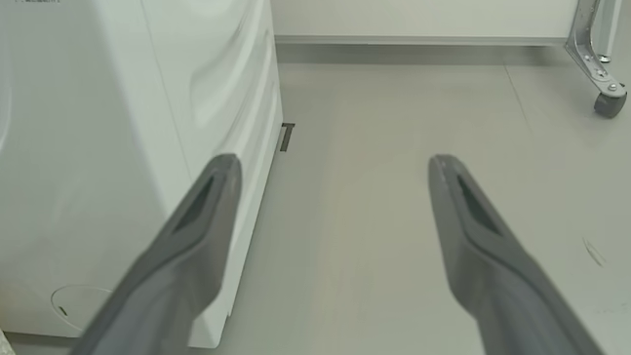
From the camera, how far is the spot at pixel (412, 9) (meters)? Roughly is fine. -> approximately 1.00 m
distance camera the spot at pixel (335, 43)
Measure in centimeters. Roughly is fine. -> approximately 109 cm
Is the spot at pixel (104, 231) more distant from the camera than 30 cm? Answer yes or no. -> yes
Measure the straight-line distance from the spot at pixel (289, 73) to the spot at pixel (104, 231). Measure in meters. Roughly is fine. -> approximately 0.75 m
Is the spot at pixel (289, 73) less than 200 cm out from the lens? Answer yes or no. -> yes
